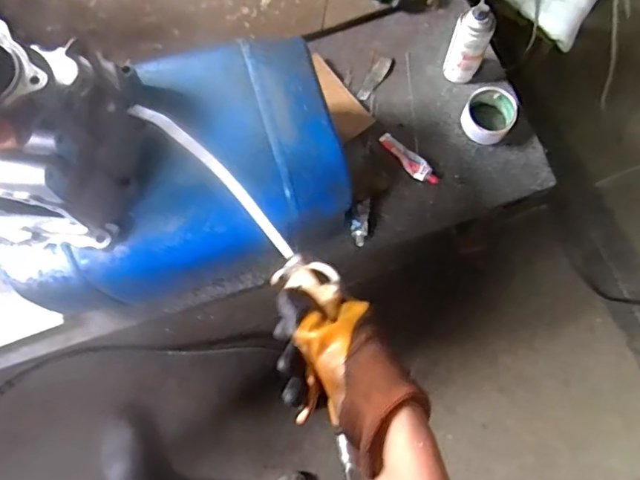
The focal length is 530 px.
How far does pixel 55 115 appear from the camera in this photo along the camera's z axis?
51.8 centimetres

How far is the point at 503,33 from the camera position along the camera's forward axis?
4.622 ft

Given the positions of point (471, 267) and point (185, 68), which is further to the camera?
point (471, 267)

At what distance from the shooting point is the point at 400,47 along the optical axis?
39.86 inches

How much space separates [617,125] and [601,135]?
42 mm

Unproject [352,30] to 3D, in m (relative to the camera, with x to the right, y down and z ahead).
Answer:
(0.061, -0.393, 1.005)

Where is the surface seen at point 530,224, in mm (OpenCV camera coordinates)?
(503, -36, 1279)

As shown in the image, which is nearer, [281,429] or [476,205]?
[476,205]

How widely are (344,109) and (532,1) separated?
530 mm

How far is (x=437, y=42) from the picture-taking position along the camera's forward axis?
0.993 meters

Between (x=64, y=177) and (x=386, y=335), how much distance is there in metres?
0.975

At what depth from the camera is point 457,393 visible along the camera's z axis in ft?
4.200

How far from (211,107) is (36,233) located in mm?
258

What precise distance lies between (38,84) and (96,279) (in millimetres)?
266

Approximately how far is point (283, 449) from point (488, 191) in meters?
0.739

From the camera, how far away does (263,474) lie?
1.210m

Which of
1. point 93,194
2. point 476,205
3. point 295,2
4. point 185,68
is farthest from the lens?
point 295,2

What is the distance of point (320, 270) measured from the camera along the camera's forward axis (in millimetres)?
435

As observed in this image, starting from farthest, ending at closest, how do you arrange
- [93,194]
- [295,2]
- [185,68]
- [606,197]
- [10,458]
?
1. [606,197]
2. [10,458]
3. [295,2]
4. [185,68]
5. [93,194]

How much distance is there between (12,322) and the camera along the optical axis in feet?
2.707

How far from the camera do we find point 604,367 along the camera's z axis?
48.55 inches

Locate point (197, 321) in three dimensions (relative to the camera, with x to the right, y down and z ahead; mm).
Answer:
(-284, 188, 1234)

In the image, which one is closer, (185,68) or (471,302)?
(185,68)
